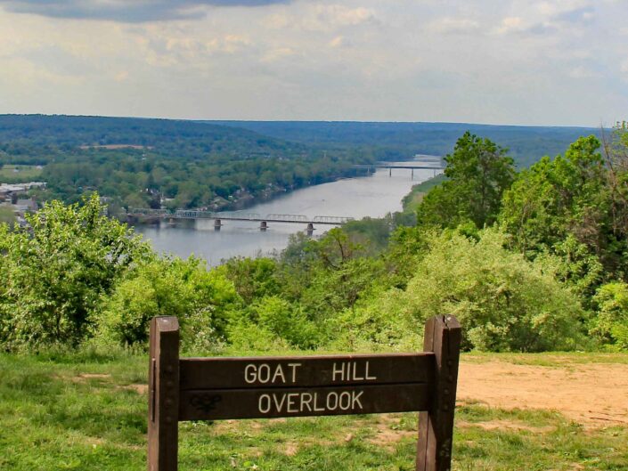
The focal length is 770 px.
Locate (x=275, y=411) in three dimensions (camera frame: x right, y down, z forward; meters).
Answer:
(-0.21, 0.99, 4.27)

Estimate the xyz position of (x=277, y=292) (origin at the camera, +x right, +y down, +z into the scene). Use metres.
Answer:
(-2.23, 3.48, 46.72)

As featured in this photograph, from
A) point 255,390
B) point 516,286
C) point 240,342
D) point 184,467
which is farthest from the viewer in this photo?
point 240,342

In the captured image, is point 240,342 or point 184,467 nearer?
point 184,467

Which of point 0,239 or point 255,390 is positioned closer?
point 255,390

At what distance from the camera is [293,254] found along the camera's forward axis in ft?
223

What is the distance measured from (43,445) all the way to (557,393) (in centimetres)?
734

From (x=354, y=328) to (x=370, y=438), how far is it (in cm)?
1701

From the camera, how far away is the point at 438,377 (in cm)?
450

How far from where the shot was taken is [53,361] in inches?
432

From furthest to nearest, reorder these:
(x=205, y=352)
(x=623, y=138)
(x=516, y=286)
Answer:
(x=623, y=138), (x=516, y=286), (x=205, y=352)

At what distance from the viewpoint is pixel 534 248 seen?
30.9 metres

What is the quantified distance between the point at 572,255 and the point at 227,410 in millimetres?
26220

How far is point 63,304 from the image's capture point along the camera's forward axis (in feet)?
62.8

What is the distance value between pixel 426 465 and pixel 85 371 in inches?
266

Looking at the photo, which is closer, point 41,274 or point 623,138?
point 41,274

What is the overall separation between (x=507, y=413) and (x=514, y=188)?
84.4 ft

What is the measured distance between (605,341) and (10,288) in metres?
16.5

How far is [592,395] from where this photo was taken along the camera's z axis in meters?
11.2

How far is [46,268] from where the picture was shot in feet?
64.1

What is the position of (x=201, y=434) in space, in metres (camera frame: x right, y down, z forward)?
(-1.14, 2.02, 7.74)

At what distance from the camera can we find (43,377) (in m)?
9.48

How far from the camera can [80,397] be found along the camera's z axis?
866cm
